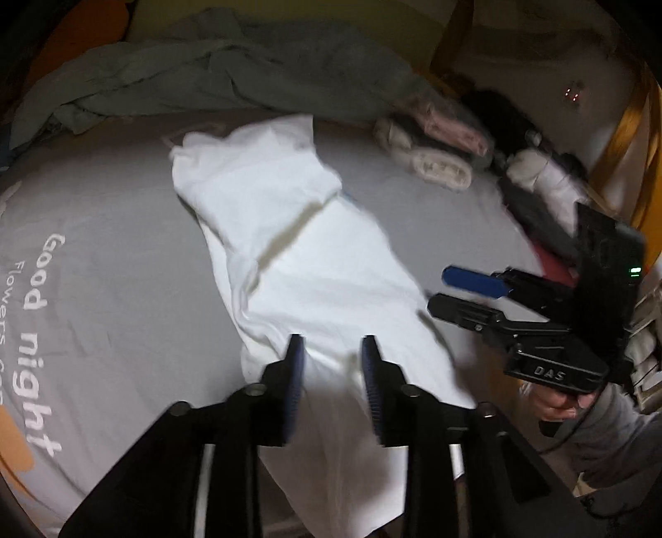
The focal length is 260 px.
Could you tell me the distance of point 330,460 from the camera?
0.121 m

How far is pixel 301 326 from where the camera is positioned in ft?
0.529

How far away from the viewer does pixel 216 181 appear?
0.218 metres

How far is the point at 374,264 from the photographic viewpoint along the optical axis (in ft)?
0.680

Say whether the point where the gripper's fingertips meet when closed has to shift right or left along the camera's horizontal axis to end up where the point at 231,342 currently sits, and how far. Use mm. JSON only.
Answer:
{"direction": "left", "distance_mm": 67}

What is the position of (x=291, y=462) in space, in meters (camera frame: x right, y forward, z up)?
(-0.022, 0.117, -0.107)

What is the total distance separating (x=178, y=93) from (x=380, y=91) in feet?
1.841

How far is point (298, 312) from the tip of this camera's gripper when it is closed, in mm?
44

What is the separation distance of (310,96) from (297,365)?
597mm

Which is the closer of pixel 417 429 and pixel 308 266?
pixel 417 429

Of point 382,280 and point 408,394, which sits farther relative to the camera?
point 382,280

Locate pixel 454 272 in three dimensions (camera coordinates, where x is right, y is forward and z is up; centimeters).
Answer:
(9.2, 17.3, 0.4)

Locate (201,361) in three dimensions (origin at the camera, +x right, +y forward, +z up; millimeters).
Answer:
(-84, 146, -55)

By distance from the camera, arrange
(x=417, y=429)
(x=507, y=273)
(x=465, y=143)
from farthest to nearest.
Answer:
(x=465, y=143)
(x=507, y=273)
(x=417, y=429)

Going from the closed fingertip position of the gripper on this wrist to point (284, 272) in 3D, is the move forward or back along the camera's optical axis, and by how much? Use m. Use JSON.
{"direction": "forward", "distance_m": 0.054}

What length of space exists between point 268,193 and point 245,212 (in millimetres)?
30

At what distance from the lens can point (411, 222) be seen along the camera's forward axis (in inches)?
12.66

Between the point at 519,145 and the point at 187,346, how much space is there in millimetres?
958

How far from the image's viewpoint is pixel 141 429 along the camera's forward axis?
0.102 meters

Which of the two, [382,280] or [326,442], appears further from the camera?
[382,280]

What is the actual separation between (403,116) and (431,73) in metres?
1.003

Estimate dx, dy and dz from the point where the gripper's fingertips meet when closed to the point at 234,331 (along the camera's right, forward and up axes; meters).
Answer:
(-0.066, 0.036, -0.003)

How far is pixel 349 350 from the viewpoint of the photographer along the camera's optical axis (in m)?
0.157

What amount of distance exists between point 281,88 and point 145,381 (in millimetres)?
609

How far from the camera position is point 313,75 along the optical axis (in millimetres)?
501

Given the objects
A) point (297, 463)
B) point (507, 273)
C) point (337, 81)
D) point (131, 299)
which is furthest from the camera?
point (337, 81)

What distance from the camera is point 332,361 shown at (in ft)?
0.494
